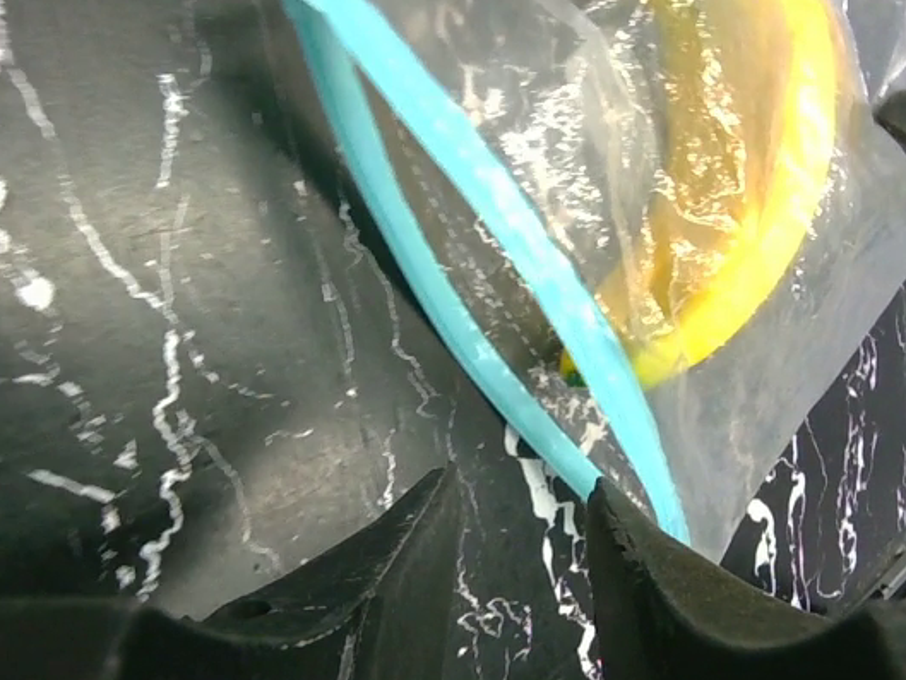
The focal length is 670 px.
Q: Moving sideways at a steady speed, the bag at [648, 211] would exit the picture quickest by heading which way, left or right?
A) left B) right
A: B
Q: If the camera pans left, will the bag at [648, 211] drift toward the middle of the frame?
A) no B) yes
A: A
